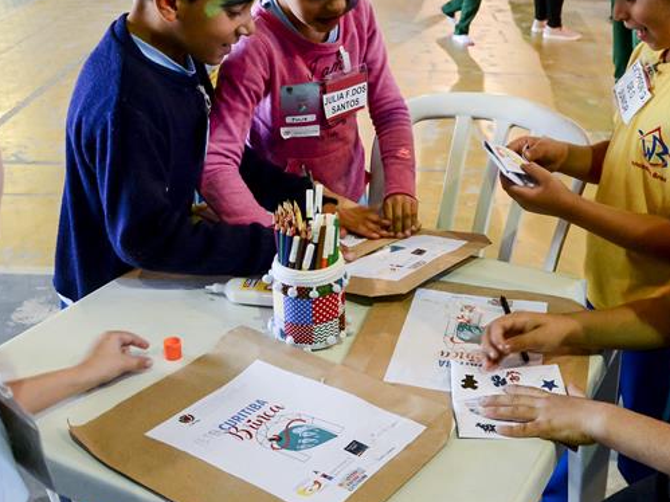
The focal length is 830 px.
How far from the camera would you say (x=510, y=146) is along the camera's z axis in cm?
173

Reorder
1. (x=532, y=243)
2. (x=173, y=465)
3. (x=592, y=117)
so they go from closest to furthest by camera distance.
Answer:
(x=173, y=465)
(x=532, y=243)
(x=592, y=117)

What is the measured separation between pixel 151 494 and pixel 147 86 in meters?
0.65

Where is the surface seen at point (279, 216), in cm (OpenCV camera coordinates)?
(-7, -5, 114)

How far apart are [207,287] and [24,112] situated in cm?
324

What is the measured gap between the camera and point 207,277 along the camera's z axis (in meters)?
1.37

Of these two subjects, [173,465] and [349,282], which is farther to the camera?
[349,282]

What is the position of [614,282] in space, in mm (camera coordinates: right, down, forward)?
(551, 62, 1617)

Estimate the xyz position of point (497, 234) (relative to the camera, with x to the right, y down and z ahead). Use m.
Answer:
(0.61, -0.06, 3.11)

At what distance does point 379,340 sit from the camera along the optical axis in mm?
1200

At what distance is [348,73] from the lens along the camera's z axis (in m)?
1.70

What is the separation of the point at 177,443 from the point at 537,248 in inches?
86.9

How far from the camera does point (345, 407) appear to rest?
104cm

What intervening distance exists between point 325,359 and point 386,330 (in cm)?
12

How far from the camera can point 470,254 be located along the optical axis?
1.44 metres

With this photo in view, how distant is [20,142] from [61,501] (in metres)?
2.61

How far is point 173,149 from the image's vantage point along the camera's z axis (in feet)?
4.47

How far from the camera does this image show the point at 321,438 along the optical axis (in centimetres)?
99

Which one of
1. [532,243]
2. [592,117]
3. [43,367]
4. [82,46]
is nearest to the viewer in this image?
[43,367]

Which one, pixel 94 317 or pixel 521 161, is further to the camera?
pixel 521 161

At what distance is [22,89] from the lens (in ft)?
14.7

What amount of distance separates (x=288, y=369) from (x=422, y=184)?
2400mm

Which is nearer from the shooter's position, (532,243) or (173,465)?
(173,465)
